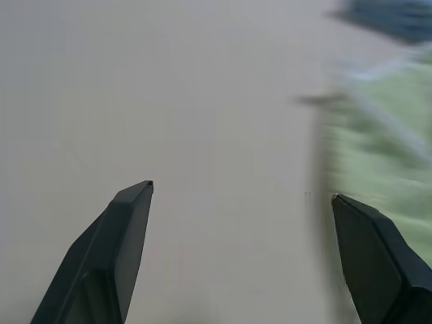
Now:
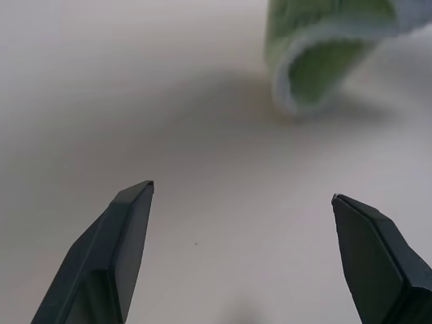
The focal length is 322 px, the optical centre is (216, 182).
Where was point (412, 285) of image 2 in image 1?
on the gripper
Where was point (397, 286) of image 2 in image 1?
on the gripper
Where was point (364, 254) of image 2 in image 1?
on the gripper
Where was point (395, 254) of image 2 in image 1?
on the gripper
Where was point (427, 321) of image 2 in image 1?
on the gripper
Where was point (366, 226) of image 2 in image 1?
on the gripper
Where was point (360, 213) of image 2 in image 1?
on the gripper
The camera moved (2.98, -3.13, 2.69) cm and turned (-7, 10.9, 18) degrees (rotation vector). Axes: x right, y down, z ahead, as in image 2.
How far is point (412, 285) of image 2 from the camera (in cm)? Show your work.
Match in image 1: it moves with the camera, so can't triangulate
Depth by eye ≈ 7.7 cm
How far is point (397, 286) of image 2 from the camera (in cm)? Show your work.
Match in image 1: it moves with the camera, so can't triangulate
Depth by eye ≈ 8.1 cm
